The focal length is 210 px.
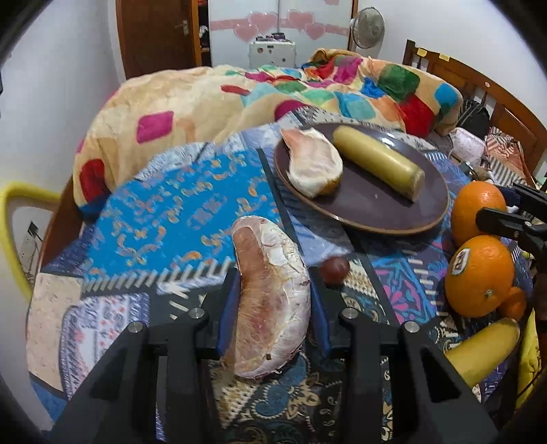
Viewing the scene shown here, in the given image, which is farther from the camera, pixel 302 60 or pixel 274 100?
pixel 302 60

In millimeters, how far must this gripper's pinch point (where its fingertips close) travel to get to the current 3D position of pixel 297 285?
33

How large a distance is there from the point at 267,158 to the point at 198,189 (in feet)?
0.27

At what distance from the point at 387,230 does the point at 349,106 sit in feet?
1.59

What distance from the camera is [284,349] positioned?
0.08 m

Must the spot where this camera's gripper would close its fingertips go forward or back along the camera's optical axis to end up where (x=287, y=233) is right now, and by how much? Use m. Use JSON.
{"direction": "forward", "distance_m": 0.032}

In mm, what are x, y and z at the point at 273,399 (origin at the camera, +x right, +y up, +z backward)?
(0, -99, -85)

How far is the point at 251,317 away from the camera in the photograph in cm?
9.8

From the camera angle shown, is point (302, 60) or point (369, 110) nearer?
point (369, 110)

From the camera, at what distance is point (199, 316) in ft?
0.24

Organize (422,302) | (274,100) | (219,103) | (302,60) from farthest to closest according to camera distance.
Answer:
(302,60), (219,103), (274,100), (422,302)

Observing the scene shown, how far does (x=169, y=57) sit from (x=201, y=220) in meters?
2.52

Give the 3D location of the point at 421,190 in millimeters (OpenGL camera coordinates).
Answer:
(147, 30, -172)

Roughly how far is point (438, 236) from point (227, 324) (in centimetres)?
19.3

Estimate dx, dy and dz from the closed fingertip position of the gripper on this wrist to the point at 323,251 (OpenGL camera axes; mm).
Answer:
(37, 12, -20)

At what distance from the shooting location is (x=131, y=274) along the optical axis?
5.35 inches

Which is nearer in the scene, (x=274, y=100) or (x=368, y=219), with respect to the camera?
(x=368, y=219)

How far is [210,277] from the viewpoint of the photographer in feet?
0.45

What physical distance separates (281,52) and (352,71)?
0.90 metres

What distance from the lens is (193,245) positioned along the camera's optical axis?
0.511 ft

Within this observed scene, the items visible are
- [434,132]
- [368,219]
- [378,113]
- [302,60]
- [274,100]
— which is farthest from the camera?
[302,60]

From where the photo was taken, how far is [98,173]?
36.9 centimetres

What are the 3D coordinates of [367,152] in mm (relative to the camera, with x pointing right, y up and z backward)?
(92, 67, -187)

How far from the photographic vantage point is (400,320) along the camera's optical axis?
4.39 inches

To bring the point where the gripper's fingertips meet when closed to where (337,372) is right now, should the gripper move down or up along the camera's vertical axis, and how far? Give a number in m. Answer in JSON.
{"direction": "down", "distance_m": 0.054}

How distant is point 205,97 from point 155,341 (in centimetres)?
50.2

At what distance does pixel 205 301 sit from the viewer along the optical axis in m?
0.09
